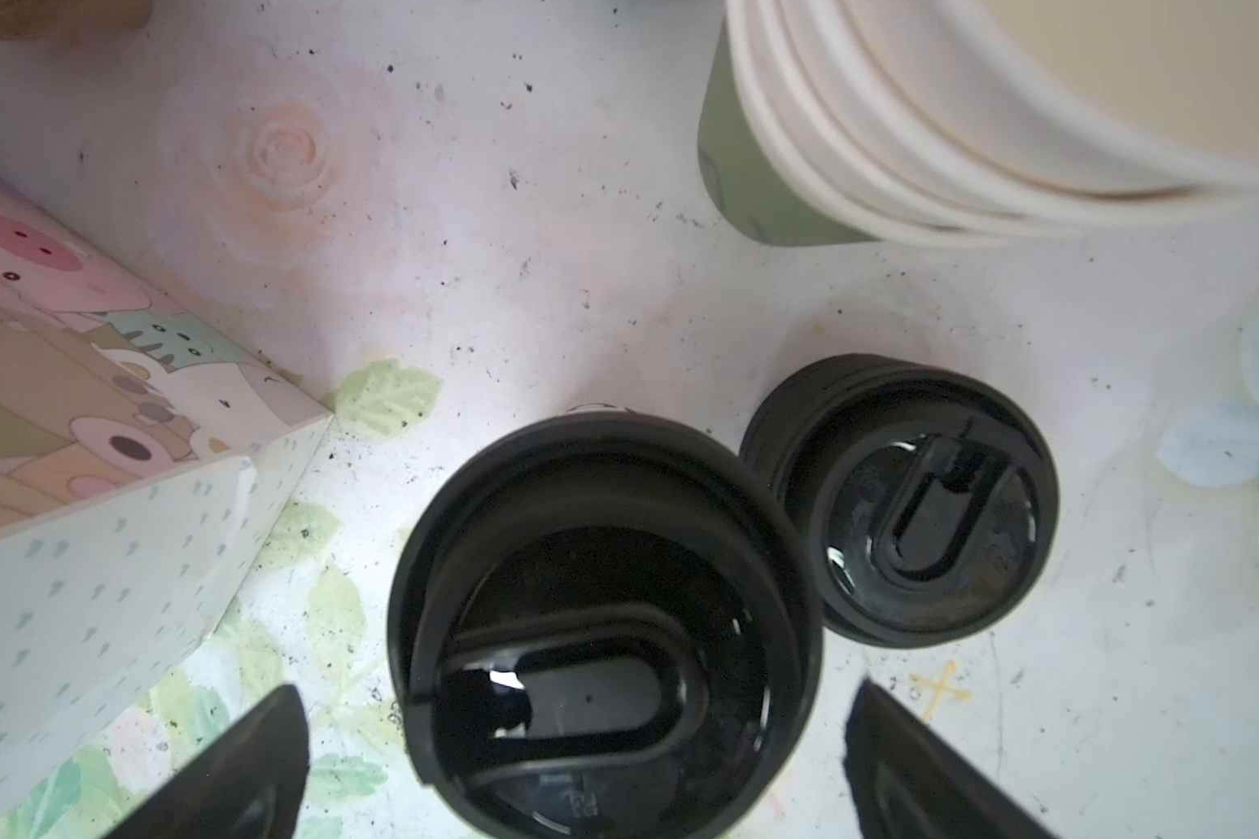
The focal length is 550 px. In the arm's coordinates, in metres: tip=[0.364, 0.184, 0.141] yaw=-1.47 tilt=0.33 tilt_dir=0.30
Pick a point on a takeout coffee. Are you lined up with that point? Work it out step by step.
Takeout coffee: pixel (603, 630)
Going straight down, the gripper lands at: (570, 701)
Gap right in the image ≈ 0.005 m
Gap up in the image ≈ 0.013 m
Image right, in the arm's axes = (cos(yaw), sin(yaw)) = (cos(-1.47), sin(-1.47)) = (0.101, -0.995)
Image up, in the arm's axes = (-sin(yaw), cos(yaw)) = (0.995, 0.101)
Move = gap right × image right + gap up × image up = 0.005 × (0.101, -0.995) + 0.013 × (0.995, 0.101) = (0.013, -0.004) m
Target = tip + move = (0.364, 0.184) + (0.013, -0.004) = (0.377, 0.180) m
Distance to move = √(0.013² + (-0.004)²) = 0.014 m
Lined up (within 0.02 m)? 0.014 < 0.02, so yes
